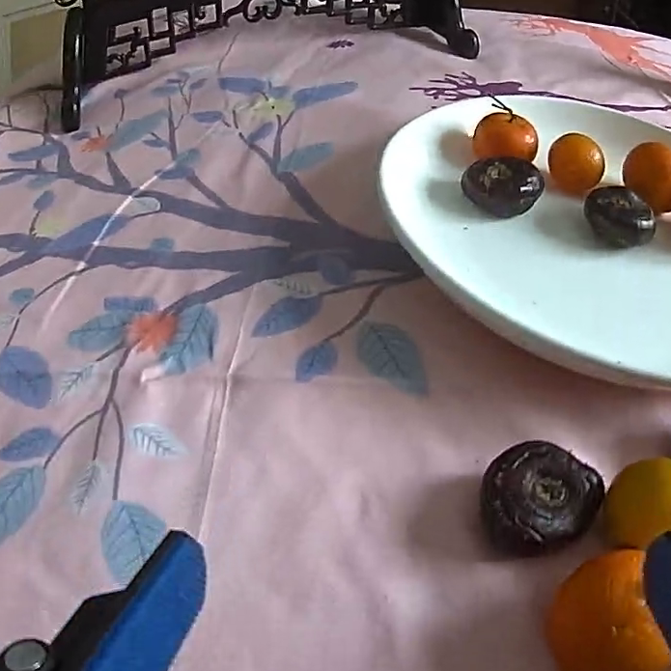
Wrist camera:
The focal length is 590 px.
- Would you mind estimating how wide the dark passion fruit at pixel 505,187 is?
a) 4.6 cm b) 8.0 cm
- a)
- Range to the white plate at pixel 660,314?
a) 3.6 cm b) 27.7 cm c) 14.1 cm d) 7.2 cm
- b)
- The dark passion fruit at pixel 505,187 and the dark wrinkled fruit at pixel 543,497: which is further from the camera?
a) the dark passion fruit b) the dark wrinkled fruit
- a)
